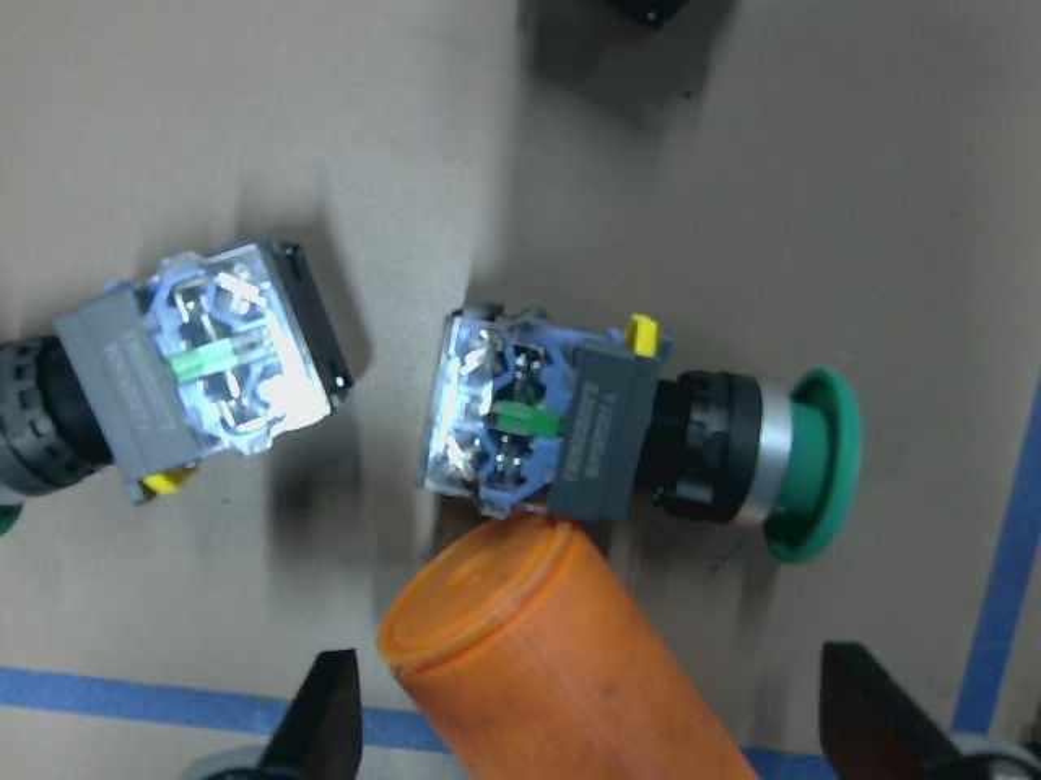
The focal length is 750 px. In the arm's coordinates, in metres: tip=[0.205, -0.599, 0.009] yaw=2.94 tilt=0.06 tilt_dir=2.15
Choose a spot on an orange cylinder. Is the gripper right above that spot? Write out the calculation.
Orange cylinder: at (526, 650)
Going straight down, the gripper lands at: (583, 663)
Error right in the image: about -0.013 m
Error up in the image: about 0.017 m
Image right, in the arm's axes = (cos(yaw), sin(yaw)) = (cos(2.94), sin(2.94)) = (-0.980, 0.200)
Image up, in the arm's axes = (-sin(yaw), cos(yaw)) = (-0.200, -0.980)
Move = error right * image right + error up * image up = -0.013 * (-0.980, 0.200) + 0.017 * (-0.200, -0.980) = (0.009, -0.019) m
Goal = tip + move = (0.205, -0.599) + (0.009, -0.019) = (0.214, -0.618) m
Length of the move = sqrt(0.009^2 + (-0.019)^2) = 0.021 m
Lined up (within 0.02 m)? 0.021 >= 0.02, so no
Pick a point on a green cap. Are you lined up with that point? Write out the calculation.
Green cap: at (822, 475)
Going straight down, the gripper lands at: (583, 663)
Error right in the image: about 0.043 m
Error up in the image: about 0.044 m
Image right, in the arm's axes = (cos(yaw), sin(yaw)) = (cos(2.94), sin(2.94)) = (-0.980, 0.200)
Image up, in the arm's axes = (-sin(yaw), cos(yaw)) = (-0.200, -0.980)
Move = error right * image right + error up * image up = 0.043 * (-0.980, 0.200) + 0.044 * (-0.200, -0.980) = (-0.051, -0.035) m
Goal = tip + move = (0.205, -0.599) + (-0.051, -0.035) = (0.154, -0.634) m
Length of the move = sqrt((-0.051)^2 + (-0.035)^2) = 0.062 m
Lined up (within 0.02 m)? 0.062 >= 0.02, so no
